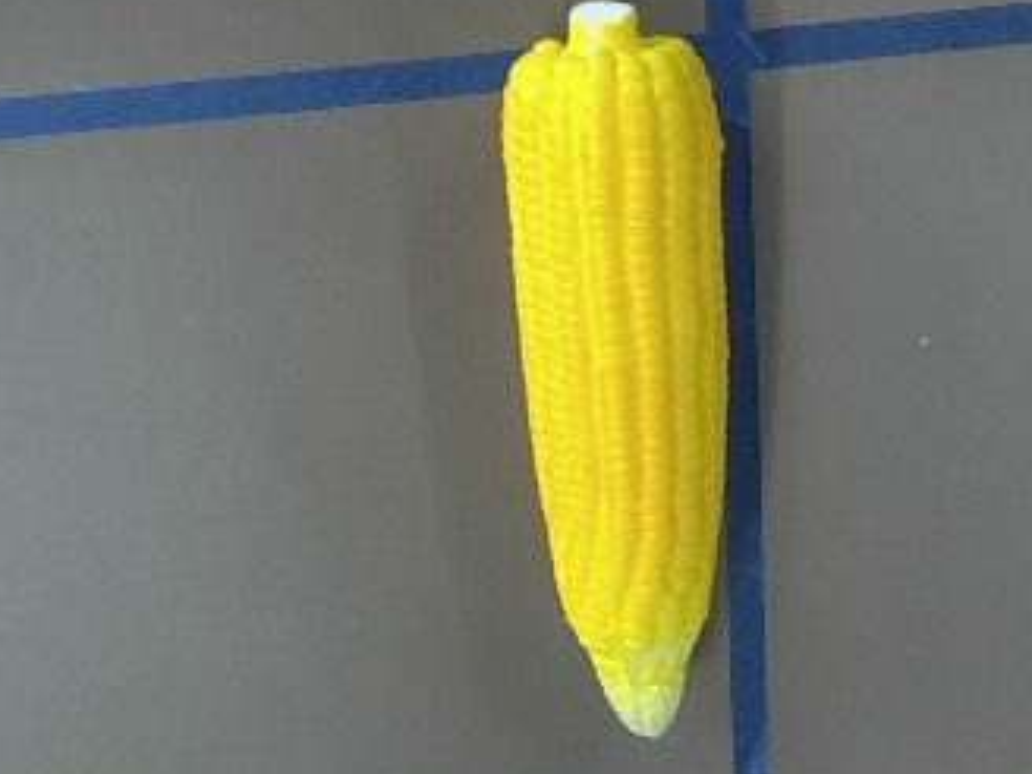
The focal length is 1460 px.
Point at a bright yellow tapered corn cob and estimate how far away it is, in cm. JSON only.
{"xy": [611, 117], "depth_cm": 31.6}
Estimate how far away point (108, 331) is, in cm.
37.5
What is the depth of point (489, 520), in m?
0.39
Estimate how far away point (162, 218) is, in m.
0.37
